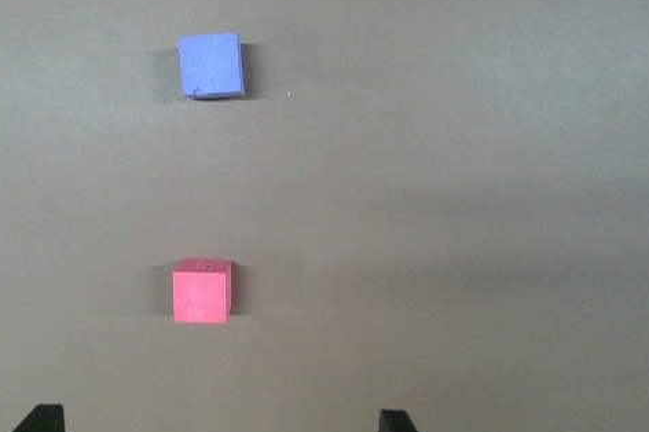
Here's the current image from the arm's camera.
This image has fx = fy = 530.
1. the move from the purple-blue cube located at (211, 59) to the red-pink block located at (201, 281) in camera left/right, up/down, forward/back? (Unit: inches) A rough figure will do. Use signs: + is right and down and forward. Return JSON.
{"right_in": -1, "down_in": 9, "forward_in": 2}
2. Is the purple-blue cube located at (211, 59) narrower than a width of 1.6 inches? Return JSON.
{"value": false}
